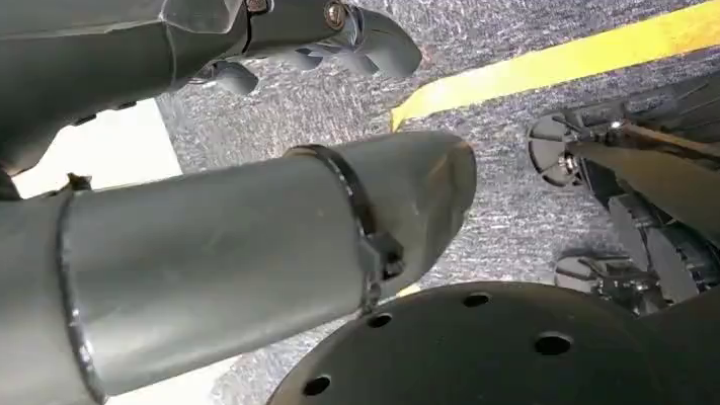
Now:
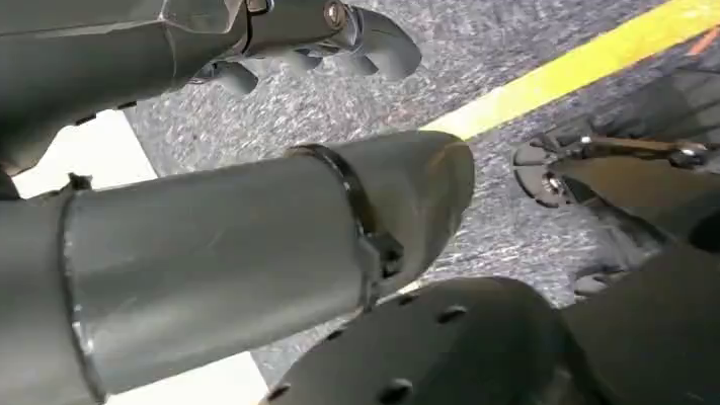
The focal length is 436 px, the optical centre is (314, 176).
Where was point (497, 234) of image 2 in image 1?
[493, 201]
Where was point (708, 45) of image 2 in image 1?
out of view
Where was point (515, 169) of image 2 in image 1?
[530, 141]
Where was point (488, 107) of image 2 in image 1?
[517, 71]
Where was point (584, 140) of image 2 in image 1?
[614, 125]
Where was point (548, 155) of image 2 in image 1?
[569, 132]
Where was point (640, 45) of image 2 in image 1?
[701, 32]
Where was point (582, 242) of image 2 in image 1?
[576, 224]
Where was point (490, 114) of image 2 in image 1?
[517, 79]
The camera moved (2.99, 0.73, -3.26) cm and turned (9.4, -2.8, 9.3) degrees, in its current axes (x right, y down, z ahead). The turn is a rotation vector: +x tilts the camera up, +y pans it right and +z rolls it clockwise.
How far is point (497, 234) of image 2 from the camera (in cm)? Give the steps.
Same point in image 1: (493, 201)
Lens distortion: small
Corrected for the turn = (493, 201) rotated by (-9.4, 2.8, -9.3) degrees = (530, 243)
Parallax in x = 530 − 497 = 33 px
Pixels from centre = 530 − 314 = 216 px
Depth = (focal length × move right − pixels from centre × move ahead) / parallax = (436 × 2.99 − 216 × (-3.26)) / 33 = (1303.64 − (-704.16)) / 33 = 2007.8 / 33 = 60.8 cm
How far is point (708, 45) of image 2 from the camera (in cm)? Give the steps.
Same point in image 1: out of view, so can't triangulate
Depth by eye ≈ 42.2 cm
